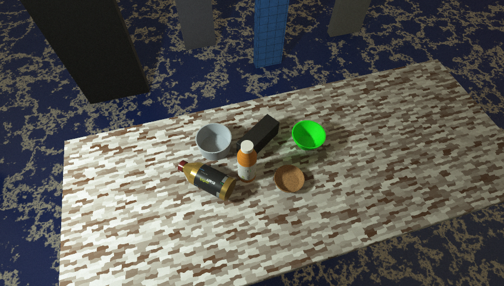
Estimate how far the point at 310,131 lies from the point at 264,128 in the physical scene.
about 14.4 centimeters
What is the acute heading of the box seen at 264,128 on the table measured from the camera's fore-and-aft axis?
about 40°
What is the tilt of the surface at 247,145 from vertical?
about 90°
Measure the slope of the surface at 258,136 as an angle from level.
about 0°
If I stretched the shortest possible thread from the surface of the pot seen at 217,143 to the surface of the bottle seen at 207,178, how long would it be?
about 2.7 centimeters
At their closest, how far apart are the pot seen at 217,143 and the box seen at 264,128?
about 1.6 centimeters
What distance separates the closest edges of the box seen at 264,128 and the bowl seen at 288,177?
about 8.0 centimeters
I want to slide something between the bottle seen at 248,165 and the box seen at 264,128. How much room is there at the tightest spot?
about 1.4 centimeters
